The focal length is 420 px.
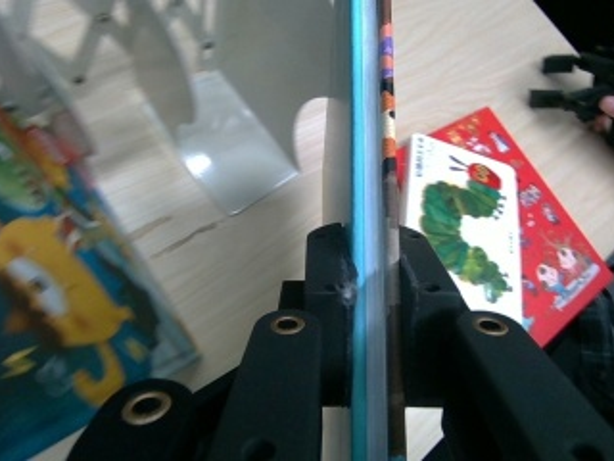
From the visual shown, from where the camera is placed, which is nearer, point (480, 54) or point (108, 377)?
point (108, 377)

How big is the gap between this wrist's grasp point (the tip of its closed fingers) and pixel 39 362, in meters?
0.155

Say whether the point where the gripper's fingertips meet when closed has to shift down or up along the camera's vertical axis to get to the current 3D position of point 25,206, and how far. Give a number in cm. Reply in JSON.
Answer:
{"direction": "up", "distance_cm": 2.1}

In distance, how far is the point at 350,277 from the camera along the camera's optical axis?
0.086 m

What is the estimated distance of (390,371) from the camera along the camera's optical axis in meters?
0.079

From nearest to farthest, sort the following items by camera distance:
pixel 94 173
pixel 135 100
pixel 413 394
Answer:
pixel 413 394, pixel 94 173, pixel 135 100

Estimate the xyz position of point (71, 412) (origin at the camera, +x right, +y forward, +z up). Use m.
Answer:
(-0.101, 0.182, -0.078)

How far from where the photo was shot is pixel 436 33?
53.5cm

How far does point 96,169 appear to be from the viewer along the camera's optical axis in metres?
0.356

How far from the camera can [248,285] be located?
35.5 cm

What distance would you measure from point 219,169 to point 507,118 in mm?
368

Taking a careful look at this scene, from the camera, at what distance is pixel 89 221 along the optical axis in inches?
11.74

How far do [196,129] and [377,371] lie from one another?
0.355 m

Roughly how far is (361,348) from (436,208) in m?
0.345

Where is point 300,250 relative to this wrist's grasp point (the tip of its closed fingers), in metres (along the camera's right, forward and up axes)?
(-0.020, 0.265, -0.011)

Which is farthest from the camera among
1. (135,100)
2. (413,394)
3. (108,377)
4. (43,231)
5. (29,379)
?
(135,100)

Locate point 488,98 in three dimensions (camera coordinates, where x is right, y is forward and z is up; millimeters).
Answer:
(231, 517, 167)

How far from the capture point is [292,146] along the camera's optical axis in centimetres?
39.4

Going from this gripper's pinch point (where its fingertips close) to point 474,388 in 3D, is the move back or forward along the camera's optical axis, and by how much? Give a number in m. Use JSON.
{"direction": "back", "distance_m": 0.051}

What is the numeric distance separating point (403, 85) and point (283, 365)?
0.479m

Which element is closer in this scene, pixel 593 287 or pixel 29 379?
pixel 29 379

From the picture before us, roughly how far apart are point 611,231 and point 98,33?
0.574m

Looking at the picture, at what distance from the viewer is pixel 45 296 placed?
0.209 m

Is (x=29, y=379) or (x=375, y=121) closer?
(x=375, y=121)

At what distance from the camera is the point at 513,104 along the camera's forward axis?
52.6 cm

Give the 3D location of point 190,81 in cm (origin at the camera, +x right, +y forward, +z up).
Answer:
(-7.3, 26.6, 9.4)

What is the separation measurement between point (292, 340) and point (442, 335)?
0.095ft
